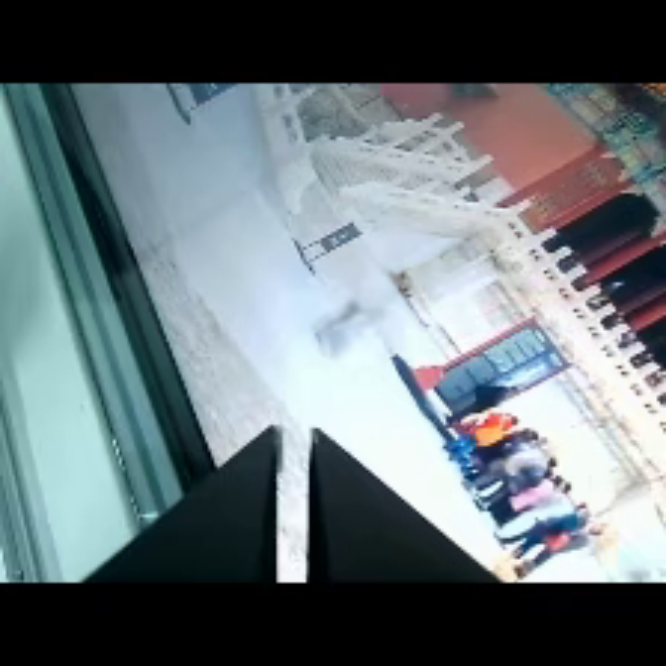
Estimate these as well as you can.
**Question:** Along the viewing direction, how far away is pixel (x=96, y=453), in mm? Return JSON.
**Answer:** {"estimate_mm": 559}

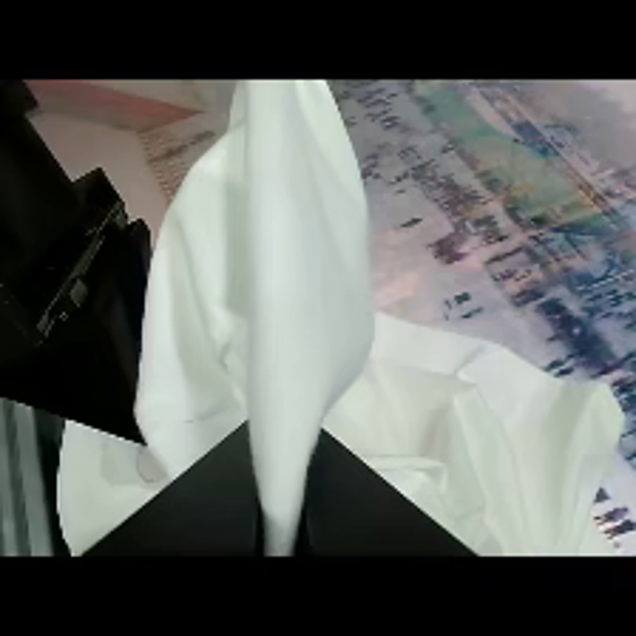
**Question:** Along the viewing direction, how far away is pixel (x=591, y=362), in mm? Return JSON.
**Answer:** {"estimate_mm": 466}

